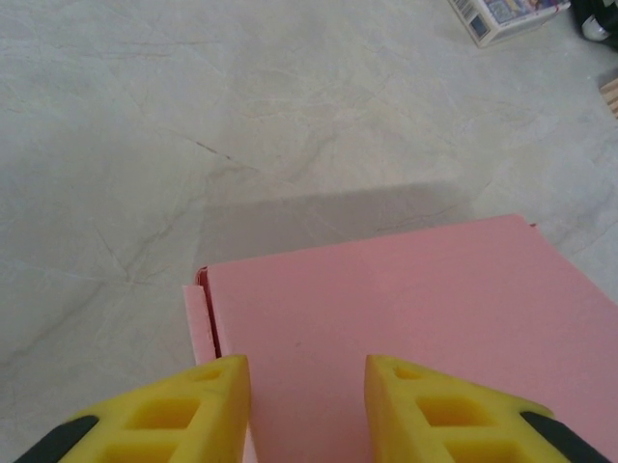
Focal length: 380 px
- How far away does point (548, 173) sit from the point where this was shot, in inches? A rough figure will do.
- Approximately 10 inches.
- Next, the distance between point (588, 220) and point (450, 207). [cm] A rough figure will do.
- Approximately 11 centimetres.
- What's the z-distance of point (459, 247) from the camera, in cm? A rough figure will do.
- Approximately 15 centimetres.
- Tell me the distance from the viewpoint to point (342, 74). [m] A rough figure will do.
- Approximately 0.22 metres.
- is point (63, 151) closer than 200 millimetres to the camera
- Yep.
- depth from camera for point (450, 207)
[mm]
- Approximately 215 millimetres.
